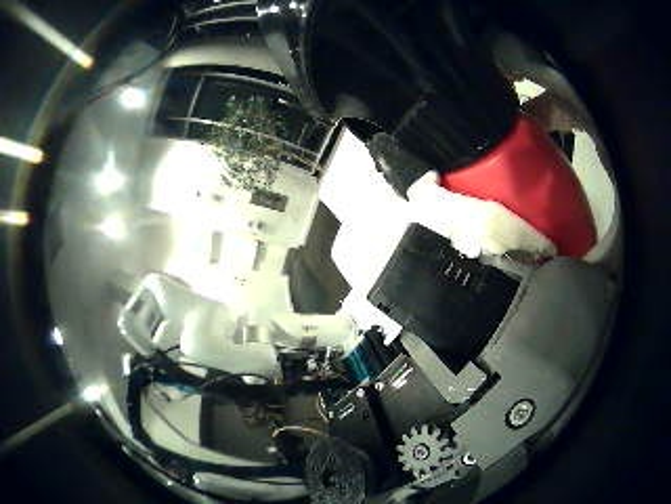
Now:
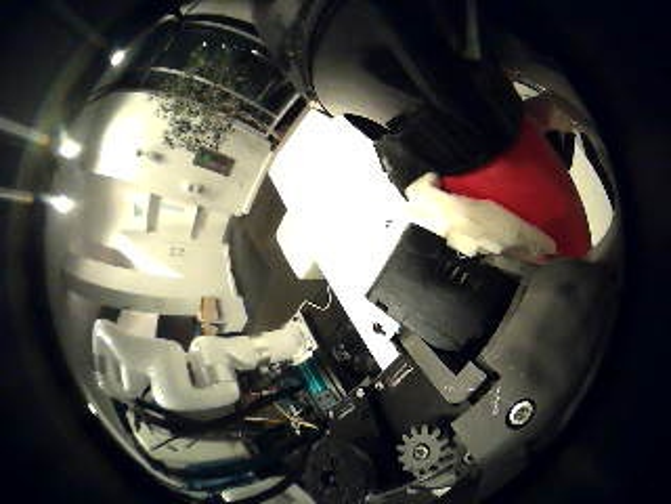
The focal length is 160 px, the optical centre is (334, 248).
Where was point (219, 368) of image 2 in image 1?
[261, 330]
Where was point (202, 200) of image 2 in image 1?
[261, 235]
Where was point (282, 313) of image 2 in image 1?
hidden
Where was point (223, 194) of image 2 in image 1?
[280, 228]
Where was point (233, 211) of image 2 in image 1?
[290, 243]
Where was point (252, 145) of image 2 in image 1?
[301, 181]
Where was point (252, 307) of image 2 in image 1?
hidden
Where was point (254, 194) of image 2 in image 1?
[309, 226]
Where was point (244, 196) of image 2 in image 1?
[299, 229]
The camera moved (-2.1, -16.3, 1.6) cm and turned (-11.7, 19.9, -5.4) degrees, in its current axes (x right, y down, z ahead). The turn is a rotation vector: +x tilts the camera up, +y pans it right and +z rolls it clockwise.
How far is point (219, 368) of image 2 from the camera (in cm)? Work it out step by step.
Same point in image 1: (261, 330)
Lens distortion: too large to triangulate
Depth ≈ 25.2 cm
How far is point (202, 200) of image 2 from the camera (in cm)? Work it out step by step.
Same point in image 1: (261, 235)
Lens distortion: too large to triangulate
Depth ≈ 227.0 cm
